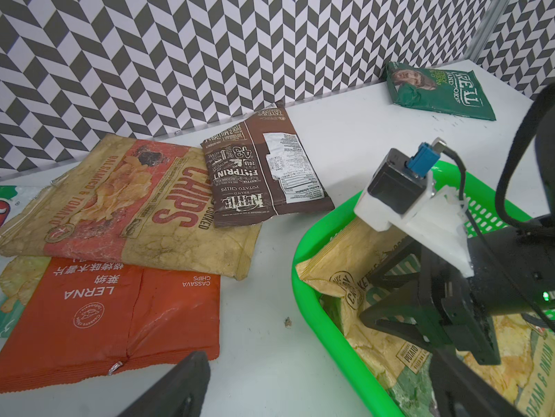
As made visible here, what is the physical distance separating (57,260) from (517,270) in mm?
443

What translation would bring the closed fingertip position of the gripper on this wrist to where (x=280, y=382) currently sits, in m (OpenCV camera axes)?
(-0.008, 0.116, 0.147)

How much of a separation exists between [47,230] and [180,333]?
20.0cm

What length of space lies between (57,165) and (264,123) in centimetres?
34.1

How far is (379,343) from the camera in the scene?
0.705ft

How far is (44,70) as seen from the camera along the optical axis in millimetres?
359

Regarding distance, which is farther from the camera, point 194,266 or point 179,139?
point 179,139

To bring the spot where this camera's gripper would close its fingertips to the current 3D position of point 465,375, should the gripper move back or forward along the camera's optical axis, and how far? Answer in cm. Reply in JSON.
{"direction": "back", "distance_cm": 2.8}

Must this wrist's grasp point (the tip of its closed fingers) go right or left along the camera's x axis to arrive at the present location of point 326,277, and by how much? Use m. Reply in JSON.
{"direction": "right", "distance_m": 0.038}

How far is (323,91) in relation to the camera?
540 mm

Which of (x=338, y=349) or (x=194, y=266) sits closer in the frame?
(x=338, y=349)

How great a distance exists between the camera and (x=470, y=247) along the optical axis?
155mm

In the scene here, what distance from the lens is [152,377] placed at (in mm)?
250

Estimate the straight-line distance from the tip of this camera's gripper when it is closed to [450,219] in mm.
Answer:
142

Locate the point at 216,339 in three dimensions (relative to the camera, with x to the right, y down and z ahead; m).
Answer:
(-0.063, 0.133, 0.255)

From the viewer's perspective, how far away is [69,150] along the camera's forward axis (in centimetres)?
43.1

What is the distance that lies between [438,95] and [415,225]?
50.0 cm

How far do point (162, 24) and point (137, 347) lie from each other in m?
0.39

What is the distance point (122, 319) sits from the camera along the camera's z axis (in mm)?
258

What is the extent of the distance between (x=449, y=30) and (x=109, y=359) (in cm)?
88.4

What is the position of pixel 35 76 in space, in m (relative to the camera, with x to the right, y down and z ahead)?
(-0.312, -0.161, 0.360)

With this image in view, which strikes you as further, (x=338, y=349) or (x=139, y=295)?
(x=139, y=295)

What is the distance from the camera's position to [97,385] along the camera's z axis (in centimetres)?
24.9

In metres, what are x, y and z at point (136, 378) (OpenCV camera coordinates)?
(-0.142, 0.163, 0.250)

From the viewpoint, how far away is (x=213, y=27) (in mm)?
391

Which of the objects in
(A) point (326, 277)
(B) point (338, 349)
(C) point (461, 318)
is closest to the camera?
(C) point (461, 318)

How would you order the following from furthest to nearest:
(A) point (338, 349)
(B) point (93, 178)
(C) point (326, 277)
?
(B) point (93, 178) > (C) point (326, 277) > (A) point (338, 349)
